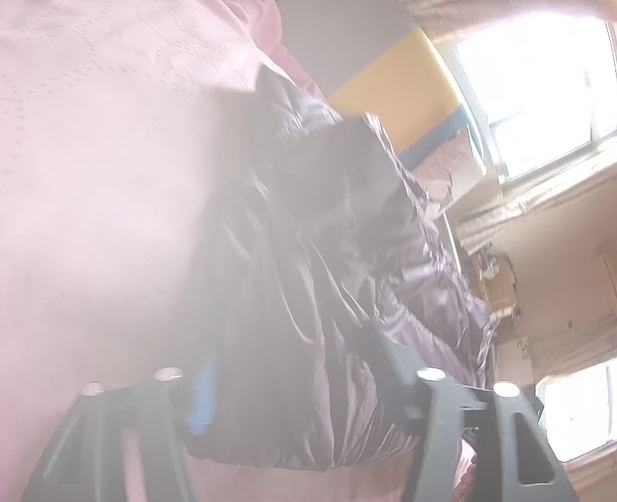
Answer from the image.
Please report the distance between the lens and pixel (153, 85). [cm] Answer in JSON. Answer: {"value_cm": 14.3}
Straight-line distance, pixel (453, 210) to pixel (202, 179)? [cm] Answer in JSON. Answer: {"value_cm": 193.7}
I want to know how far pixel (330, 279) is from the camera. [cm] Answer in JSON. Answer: {"value_cm": 12.4}
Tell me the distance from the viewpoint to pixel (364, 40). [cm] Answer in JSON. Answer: {"value_cm": 71.8}
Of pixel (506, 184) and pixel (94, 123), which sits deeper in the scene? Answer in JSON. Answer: {"value": "pixel (506, 184)"}
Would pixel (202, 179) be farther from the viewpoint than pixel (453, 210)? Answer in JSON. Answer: {"value": false}
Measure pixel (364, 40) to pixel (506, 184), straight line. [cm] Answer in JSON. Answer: {"value_cm": 158.1}
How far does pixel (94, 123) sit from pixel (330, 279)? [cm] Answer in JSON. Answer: {"value_cm": 15.7}
